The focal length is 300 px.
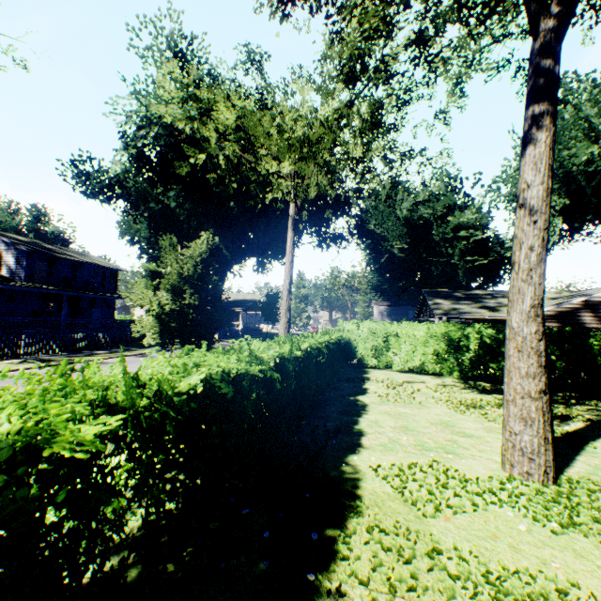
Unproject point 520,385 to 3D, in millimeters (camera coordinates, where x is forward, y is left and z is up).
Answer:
(5715, -4188, -1616)

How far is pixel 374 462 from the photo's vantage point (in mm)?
6016

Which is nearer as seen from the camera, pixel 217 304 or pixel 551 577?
pixel 551 577

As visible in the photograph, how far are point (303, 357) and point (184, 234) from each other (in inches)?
1136

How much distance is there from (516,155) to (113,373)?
2387cm

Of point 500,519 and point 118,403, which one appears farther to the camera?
point 500,519

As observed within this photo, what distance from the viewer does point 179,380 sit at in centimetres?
304

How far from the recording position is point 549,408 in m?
5.63

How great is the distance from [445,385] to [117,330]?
3078cm

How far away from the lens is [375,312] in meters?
65.3

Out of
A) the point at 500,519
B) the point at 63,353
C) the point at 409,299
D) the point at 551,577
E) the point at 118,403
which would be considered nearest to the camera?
the point at 118,403

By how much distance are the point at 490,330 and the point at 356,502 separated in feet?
46.6

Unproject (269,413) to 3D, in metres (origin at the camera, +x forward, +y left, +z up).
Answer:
(5.53, 0.56, -2.08)

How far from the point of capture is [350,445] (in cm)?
680

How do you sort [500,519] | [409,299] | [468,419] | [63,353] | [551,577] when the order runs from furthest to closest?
1. [409,299]
2. [63,353]
3. [468,419]
4. [500,519]
5. [551,577]

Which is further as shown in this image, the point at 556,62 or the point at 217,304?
the point at 217,304

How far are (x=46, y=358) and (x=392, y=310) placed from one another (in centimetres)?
5849

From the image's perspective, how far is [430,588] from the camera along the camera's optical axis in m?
3.17

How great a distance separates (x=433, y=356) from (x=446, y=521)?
13324 mm

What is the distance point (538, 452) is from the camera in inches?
215

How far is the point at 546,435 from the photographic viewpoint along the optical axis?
5496mm

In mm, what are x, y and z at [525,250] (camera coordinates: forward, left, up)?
(5875, -4397, 982)

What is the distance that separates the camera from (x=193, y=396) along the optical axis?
3125mm
